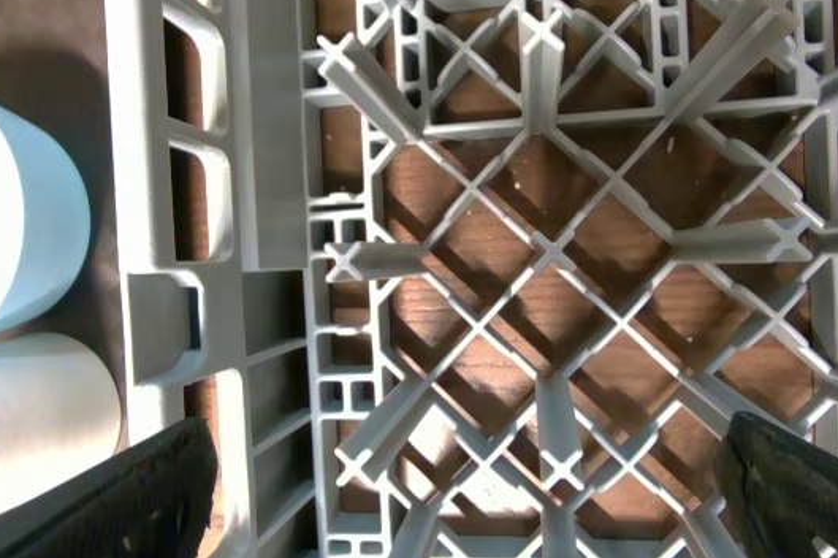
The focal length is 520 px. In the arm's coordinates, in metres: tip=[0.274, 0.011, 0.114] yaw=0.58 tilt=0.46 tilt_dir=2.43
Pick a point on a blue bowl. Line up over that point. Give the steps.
Blue bowl: at (3, 211)
Where the gripper would land: (499, 356)
Error right in the image: about -0.243 m
Error up in the image: about 0.065 m
Image right, in the arm's axes = (cos(yaw), sin(yaw)) = (cos(0.58), sin(0.58)) = (0.836, 0.548)
Image up, in the arm's axes = (-sin(yaw), cos(yaw)) = (-0.548, 0.836)
Move = error right * image right + error up * image up = -0.243 * (0.836, 0.548) + 0.065 * (-0.548, 0.836) = (-0.239, -0.079) m
Target = tip + move = (0.274, 0.011) + (-0.239, -0.079) = (0.035, -0.068) m
Length of the move = sqrt((-0.239)^2 + (-0.079)^2) = 0.252 m
Lined up already (within 0.02 m)? 0.252 >= 0.02, so no
